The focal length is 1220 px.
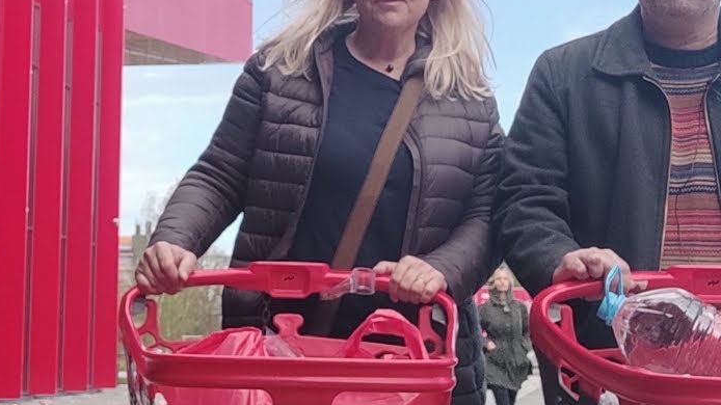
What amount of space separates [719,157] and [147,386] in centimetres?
118

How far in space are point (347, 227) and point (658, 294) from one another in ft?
3.21

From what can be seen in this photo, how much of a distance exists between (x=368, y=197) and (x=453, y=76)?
1.08 feet

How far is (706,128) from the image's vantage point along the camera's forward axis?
230 centimetres

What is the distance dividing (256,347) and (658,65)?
3.54ft

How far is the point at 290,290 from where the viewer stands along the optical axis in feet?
6.79

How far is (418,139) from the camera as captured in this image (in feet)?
8.12

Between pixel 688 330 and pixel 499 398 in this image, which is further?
pixel 499 398

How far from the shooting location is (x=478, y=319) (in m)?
2.65

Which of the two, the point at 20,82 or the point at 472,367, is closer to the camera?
the point at 472,367

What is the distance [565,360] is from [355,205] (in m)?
0.94

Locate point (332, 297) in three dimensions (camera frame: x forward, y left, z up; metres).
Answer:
(2.17, 0.05, -0.17)

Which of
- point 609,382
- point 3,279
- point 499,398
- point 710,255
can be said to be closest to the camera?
point 609,382

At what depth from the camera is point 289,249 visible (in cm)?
251

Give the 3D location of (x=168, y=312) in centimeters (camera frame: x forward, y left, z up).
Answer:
(3109, 480, -276)

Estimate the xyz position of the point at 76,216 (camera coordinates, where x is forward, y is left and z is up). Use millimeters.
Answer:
(22178, 5049, -252)

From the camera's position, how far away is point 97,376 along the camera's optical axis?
23235mm

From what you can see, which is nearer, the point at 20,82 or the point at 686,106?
the point at 686,106

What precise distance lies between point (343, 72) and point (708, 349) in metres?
1.28

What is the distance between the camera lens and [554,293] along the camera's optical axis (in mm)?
1760

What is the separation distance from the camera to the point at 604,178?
2.31 metres

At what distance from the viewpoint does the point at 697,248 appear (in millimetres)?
2253

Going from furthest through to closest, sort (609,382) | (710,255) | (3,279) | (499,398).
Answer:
1. (3,279)
2. (499,398)
3. (710,255)
4. (609,382)
